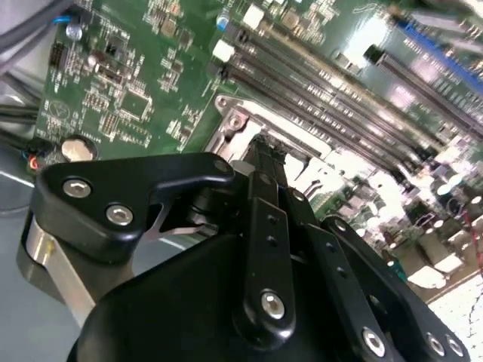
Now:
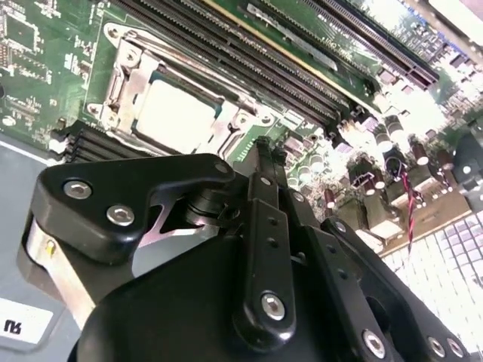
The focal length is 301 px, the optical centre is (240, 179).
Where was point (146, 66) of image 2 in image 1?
[250, 130]
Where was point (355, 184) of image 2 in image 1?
[417, 224]
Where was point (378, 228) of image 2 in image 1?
[442, 264]
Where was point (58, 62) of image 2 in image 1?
[161, 128]
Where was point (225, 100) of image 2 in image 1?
[312, 157]
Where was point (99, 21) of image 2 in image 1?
[212, 94]
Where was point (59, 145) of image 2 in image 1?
hidden
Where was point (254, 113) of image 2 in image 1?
[333, 167]
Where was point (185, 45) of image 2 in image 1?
[286, 112]
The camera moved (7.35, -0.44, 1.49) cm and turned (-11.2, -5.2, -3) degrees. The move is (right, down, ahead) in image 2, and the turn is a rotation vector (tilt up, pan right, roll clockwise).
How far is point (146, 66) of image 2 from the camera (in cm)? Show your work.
In image 1: (250, 130)
Lens distortion: small
Corrected for the turn = (250, 130) rotated by (11.2, 5.2, 3) degrees = (283, 68)
Parallax in x = 283 − 146 = 137 px
Pixels from centre = 283 − 240 = 43 px
Depth = (focal length × move right − pixels from centre × move ahead) ÷ parallax = (301 × 7.35 − 43 × 1.49) ÷ 137 = (2212.35 − 64.07) ÷ 137 = 2148.28 ÷ 137 = 15.7 cm
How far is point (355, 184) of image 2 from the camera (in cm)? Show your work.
In image 1: (417, 224)
Lens distortion: small
Corrected for the turn = (417, 224) rotated by (11.2, 5.2, 3) degrees = (452, 176)
Parallax in x = 452 − 355 = 97 px
Pixels from centre = 452 − 240 = 212 px
Depth = (focal length × move right − pixels from centre × move ahead) ÷ parallax = (301 × 7.35 − 212 × 1.49) ÷ 97 = (2212.35 − 315.88) ÷ 97 = 1896.47 ÷ 97 = 19.6 cm
